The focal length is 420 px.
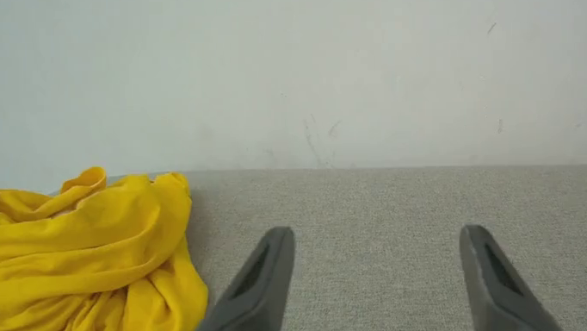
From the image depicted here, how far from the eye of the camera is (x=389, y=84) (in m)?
0.55

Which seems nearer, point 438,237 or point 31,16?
point 438,237

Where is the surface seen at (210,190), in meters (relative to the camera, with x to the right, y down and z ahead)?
(-0.079, 0.025, 0.446)

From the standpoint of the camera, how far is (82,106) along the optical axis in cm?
64.3

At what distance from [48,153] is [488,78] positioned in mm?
623

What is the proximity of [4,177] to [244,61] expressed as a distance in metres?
0.42

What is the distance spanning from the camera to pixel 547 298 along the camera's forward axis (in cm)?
24.7

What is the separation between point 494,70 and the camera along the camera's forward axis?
0.51 m

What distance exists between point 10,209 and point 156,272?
110 mm

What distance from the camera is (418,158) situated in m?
0.59

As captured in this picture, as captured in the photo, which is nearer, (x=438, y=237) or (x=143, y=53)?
(x=438, y=237)

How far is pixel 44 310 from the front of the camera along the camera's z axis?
0.887 ft

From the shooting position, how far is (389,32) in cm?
51.3

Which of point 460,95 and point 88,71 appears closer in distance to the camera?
point 460,95

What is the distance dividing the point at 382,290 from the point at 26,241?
21.5 centimetres

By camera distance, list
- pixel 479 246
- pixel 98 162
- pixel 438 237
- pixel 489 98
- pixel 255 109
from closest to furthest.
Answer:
pixel 479 246
pixel 438 237
pixel 489 98
pixel 255 109
pixel 98 162

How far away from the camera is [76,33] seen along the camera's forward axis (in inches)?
23.25

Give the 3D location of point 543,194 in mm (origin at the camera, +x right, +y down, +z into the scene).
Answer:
(232, 27, 362)

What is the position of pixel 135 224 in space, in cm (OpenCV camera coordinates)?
(-9.9, 3.8, 30.1)

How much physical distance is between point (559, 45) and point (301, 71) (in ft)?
1.07

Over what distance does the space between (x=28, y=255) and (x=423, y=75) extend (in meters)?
0.43

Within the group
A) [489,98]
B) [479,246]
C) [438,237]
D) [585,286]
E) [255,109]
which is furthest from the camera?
[255,109]

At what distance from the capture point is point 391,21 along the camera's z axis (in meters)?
0.51
